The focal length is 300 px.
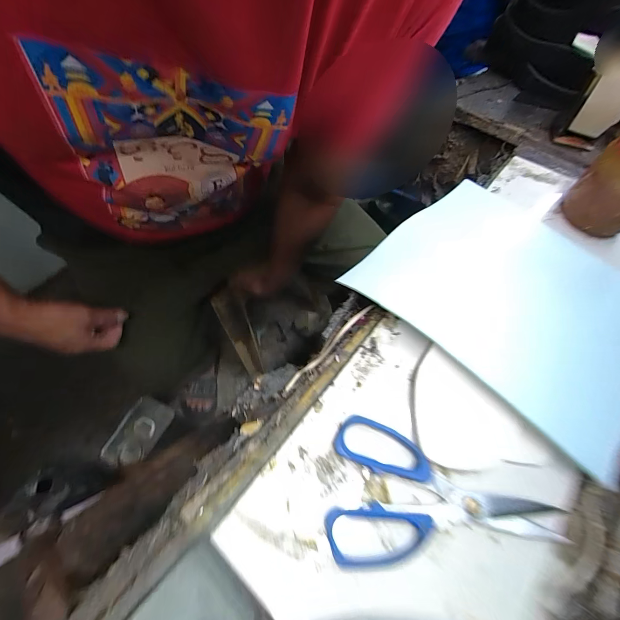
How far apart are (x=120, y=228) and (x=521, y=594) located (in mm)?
510

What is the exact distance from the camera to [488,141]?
1.786 feet

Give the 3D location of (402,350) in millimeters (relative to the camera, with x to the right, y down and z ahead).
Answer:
(92, 40, 299)

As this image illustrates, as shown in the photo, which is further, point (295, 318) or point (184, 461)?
point (295, 318)

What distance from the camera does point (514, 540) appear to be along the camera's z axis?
0.222m

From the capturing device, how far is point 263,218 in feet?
1.618

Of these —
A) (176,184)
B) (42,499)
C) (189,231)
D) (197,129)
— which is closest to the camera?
(197,129)

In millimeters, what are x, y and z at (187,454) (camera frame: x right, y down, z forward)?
(-279, 328, 686)

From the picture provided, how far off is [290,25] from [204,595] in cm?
35.8

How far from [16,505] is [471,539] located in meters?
0.887

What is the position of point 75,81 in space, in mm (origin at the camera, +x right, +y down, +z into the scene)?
(-146, -142, 189)

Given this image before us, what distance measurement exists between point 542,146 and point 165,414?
0.928 metres

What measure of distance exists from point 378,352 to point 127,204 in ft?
0.961

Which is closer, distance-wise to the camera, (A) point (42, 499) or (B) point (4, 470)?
(A) point (42, 499)

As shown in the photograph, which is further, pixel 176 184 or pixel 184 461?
pixel 184 461

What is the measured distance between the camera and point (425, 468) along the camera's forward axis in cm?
24.5

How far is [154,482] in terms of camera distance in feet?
1.939

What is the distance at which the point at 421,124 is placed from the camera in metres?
0.611

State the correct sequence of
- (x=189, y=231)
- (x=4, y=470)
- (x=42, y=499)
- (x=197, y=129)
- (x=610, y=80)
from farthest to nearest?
(x=4, y=470) → (x=42, y=499) → (x=610, y=80) → (x=189, y=231) → (x=197, y=129)

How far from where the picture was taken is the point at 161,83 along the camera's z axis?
0.202m

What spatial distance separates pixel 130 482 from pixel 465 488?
60.2 cm

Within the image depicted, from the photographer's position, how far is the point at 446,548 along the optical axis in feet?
0.727

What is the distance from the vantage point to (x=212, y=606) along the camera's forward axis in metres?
0.192
